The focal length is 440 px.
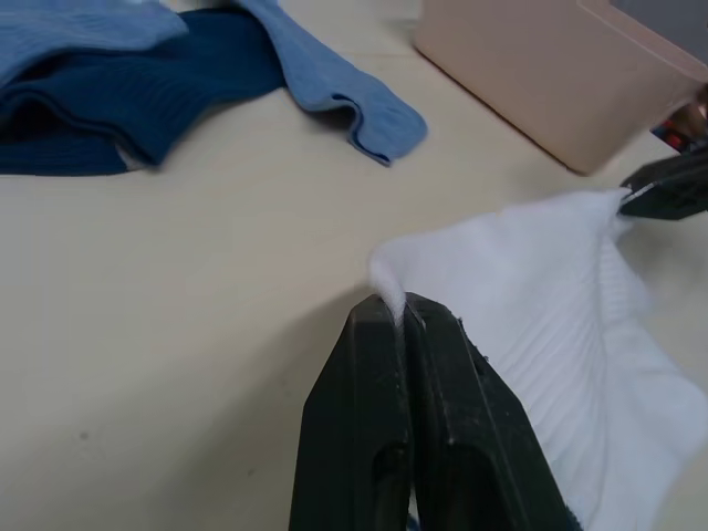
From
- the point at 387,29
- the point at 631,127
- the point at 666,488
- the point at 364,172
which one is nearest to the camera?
the point at 666,488

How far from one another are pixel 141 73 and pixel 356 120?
11.0 cm

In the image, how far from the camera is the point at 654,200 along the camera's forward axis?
0.705 feet

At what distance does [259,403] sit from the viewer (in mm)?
131

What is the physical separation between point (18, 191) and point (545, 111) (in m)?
0.355

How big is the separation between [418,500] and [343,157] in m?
0.203

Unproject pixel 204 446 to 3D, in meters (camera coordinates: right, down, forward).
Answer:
(-0.040, 0.049, 0.117)

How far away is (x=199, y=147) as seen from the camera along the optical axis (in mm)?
200

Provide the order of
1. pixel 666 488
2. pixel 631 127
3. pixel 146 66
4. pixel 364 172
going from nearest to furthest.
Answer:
pixel 666 488 < pixel 146 66 < pixel 364 172 < pixel 631 127

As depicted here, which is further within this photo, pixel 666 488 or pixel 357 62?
pixel 357 62

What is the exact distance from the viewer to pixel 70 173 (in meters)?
0.159

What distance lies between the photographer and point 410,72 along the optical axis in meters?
0.372

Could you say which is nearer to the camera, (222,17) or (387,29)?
(222,17)

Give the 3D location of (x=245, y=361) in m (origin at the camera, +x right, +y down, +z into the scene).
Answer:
(-0.034, 0.031, 0.138)

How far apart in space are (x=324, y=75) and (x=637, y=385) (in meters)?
0.241

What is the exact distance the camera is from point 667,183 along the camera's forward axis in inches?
8.32

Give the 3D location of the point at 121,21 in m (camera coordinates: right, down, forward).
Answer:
(-0.112, -0.116, 0.208)

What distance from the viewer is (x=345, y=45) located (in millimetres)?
351

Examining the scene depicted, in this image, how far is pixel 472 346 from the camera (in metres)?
0.072

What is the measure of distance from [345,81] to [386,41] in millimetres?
148

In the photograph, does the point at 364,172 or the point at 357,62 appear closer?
the point at 364,172

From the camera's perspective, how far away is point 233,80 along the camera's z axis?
0.235m

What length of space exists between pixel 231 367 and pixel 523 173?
27.4cm
